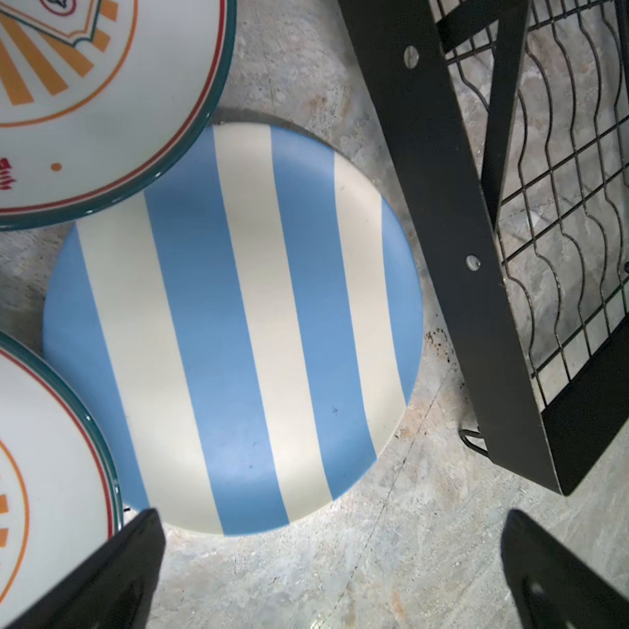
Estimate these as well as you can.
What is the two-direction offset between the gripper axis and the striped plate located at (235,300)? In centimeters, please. left by 4.8 / up by 1.5
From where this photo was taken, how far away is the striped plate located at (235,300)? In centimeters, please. 18.5
